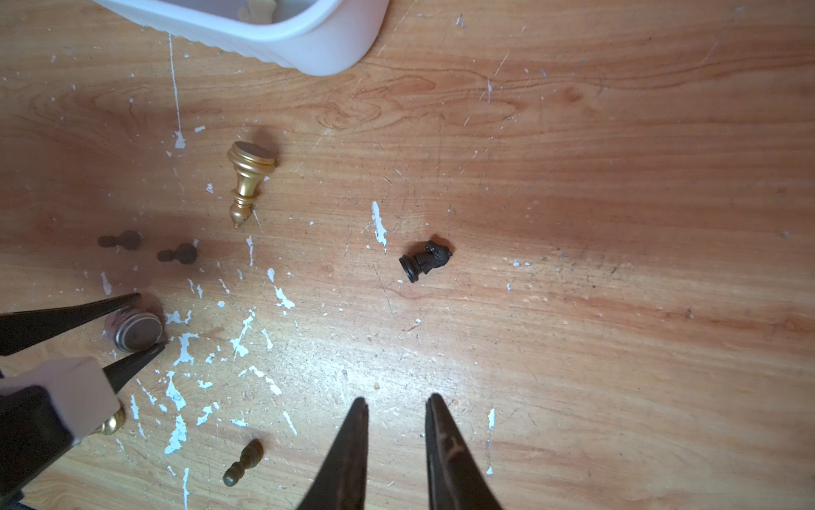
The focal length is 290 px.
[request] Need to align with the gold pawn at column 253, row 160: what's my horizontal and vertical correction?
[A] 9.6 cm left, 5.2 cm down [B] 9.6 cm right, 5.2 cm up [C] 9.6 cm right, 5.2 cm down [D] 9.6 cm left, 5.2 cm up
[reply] [D] 9.6 cm left, 5.2 cm up
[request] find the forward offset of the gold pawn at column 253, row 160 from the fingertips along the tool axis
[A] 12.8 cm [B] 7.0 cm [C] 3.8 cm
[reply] [A] 12.8 cm
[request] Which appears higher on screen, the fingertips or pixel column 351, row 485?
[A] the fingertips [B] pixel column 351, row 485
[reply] [A] the fingertips
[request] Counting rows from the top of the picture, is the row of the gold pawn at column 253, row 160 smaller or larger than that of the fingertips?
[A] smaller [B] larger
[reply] [A] smaller
